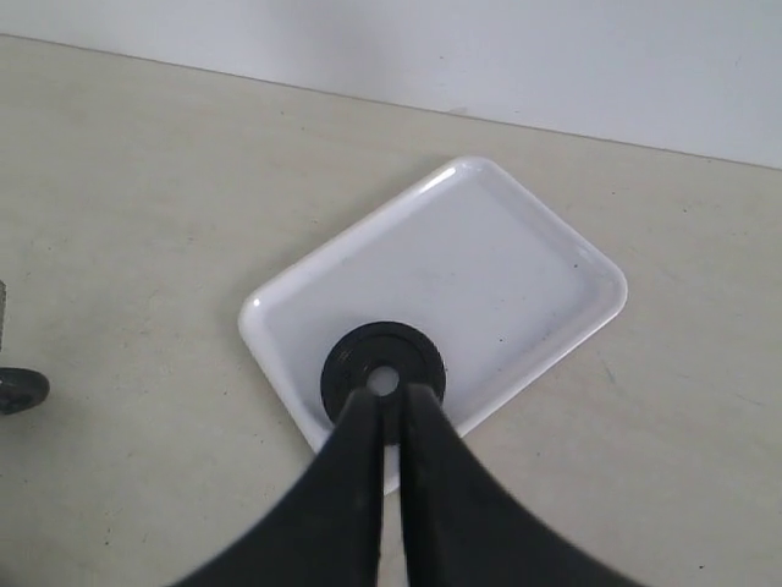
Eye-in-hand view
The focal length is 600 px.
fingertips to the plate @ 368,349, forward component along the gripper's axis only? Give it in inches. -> 12.3
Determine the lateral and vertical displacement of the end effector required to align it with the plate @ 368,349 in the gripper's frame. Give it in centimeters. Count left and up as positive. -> [1.2, -15.0]
